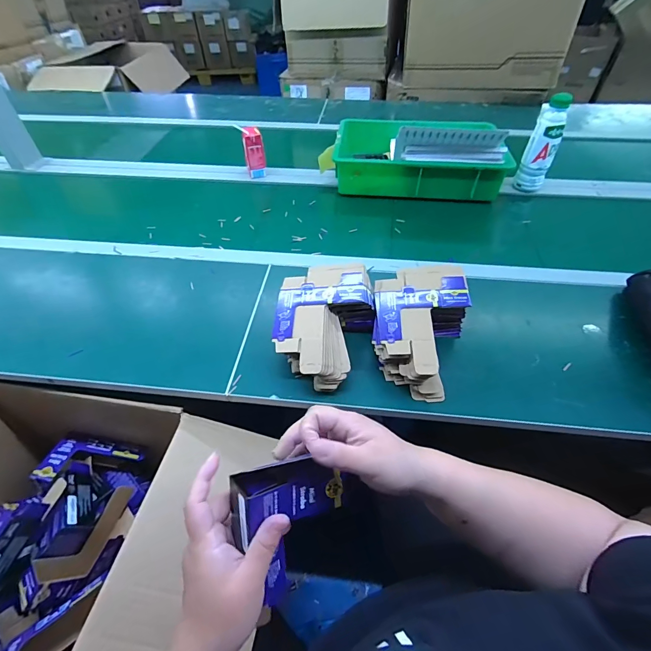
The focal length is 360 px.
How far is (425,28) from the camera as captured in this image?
1244 millimetres

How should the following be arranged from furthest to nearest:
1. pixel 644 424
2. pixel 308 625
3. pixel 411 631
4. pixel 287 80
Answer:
pixel 287 80 → pixel 308 625 → pixel 644 424 → pixel 411 631

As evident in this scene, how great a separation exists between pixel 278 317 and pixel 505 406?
0.342 m

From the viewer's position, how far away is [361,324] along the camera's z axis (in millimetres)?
585

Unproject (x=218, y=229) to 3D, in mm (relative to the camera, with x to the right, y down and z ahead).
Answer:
(-244, -218, 813)

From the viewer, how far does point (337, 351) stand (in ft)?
1.712

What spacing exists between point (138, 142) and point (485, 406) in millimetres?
1465

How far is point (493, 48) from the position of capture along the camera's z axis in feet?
4.040

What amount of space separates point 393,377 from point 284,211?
0.523m

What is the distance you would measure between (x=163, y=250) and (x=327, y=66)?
1149mm

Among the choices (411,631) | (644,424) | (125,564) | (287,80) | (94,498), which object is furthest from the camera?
(287,80)

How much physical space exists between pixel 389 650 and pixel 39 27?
2.784 meters

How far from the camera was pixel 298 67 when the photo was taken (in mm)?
1441

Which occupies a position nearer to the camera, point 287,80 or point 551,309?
point 551,309

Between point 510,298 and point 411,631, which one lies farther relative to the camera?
point 510,298

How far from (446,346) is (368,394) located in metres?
0.153

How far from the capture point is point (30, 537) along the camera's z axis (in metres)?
0.536

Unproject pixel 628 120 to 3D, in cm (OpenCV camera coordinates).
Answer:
(106.3, -71.8, 125.0)

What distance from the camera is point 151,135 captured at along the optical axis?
1315 mm

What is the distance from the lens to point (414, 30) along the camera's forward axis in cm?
125.1

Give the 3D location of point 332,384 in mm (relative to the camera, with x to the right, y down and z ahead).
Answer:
(10, 85, 511)

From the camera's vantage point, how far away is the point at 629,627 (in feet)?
0.746

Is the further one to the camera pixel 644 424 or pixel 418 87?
pixel 418 87
